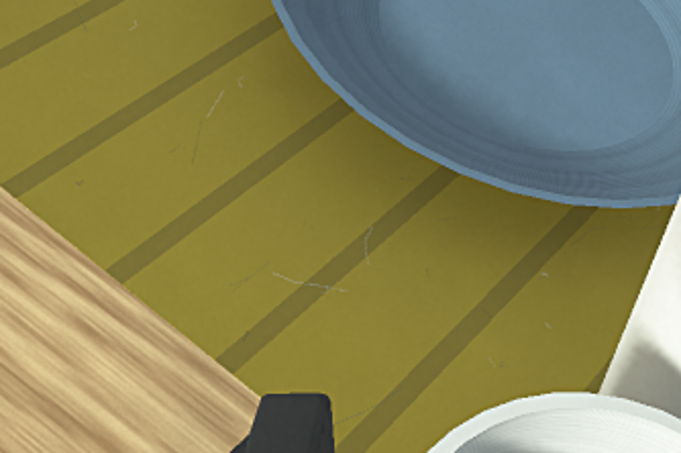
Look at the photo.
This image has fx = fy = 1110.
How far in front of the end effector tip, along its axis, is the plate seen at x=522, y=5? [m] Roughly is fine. approx. 0.29m
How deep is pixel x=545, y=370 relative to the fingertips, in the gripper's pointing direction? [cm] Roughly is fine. approx. 16cm
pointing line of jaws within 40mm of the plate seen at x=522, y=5 yes
